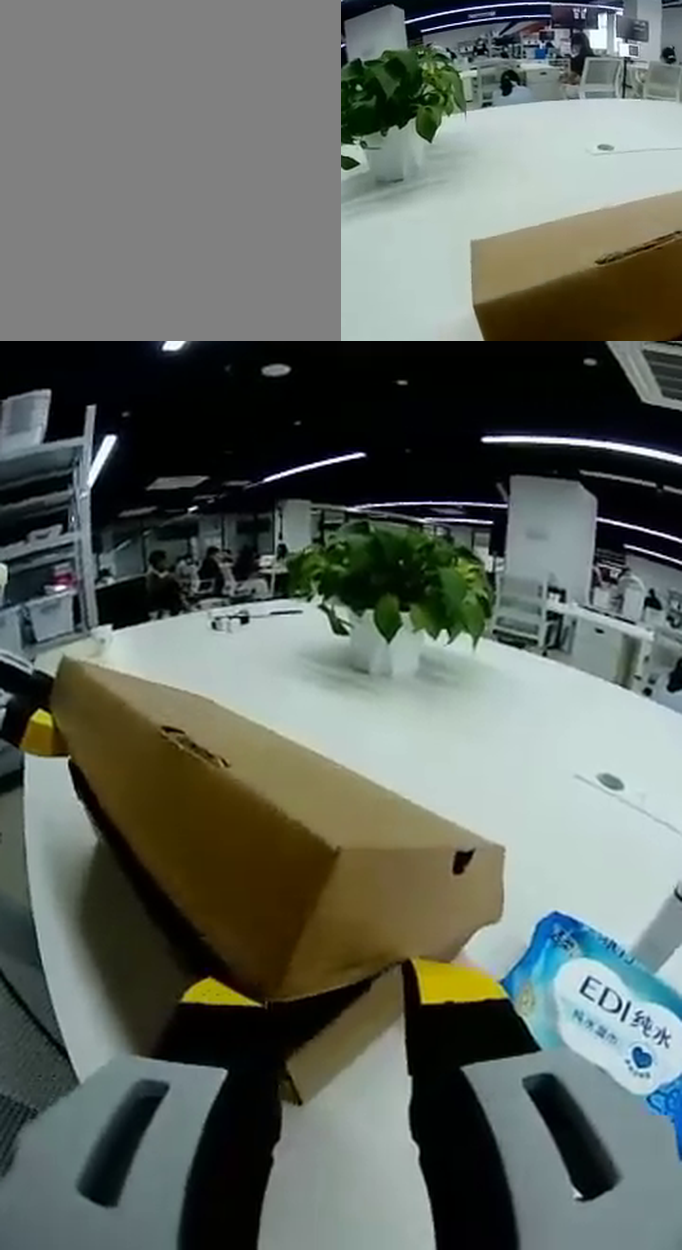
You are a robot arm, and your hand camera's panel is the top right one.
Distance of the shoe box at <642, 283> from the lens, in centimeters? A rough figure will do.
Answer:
about 7cm
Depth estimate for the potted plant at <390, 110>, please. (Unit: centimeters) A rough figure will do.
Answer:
about 48cm
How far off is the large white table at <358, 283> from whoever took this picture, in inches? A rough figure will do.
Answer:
about 12in
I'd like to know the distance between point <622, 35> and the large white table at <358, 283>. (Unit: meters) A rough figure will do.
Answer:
about 3.80m
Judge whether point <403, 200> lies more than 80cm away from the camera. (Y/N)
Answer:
N
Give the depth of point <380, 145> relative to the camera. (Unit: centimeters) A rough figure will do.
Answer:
about 53cm
